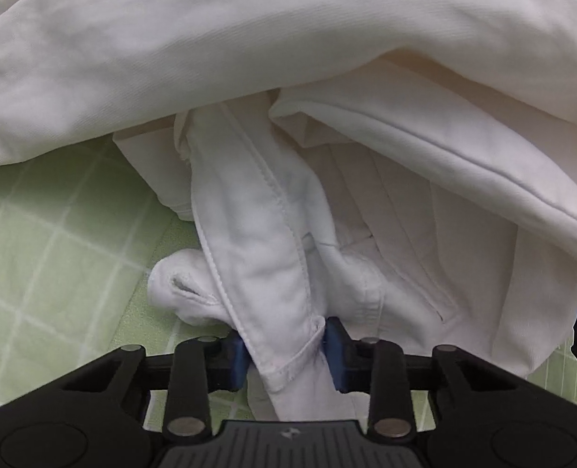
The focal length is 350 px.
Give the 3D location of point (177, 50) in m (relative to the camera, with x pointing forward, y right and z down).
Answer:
(0.093, -0.033, -0.054)

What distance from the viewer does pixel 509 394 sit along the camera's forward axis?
6.4cm

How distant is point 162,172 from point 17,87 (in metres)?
0.078

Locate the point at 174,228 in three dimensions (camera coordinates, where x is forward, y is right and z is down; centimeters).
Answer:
(15.7, -5.1, -0.3)

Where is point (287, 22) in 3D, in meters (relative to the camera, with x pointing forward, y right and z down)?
(0.084, -0.001, -0.056)

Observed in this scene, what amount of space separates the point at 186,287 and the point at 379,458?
0.311 ft

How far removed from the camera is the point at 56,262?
13.3cm

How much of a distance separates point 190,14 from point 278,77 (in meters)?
0.034

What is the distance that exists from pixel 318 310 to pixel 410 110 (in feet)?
0.279

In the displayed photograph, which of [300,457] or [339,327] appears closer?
[300,457]

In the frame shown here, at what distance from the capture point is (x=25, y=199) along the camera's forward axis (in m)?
0.137

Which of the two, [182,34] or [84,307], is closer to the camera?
[182,34]

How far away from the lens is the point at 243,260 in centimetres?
12.6

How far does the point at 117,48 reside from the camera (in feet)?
0.317

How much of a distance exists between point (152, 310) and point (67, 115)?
85 millimetres

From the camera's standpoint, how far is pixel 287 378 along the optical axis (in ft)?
0.412

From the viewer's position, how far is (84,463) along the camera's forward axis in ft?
0.153

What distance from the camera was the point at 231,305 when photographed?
0.124 metres

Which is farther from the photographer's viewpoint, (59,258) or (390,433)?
(59,258)

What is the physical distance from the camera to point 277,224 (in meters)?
0.129

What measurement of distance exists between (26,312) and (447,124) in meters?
0.174

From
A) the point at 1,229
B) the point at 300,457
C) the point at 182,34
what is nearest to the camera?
the point at 300,457

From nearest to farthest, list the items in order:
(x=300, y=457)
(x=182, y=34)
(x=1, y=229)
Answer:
1. (x=300, y=457)
2. (x=182, y=34)
3. (x=1, y=229)
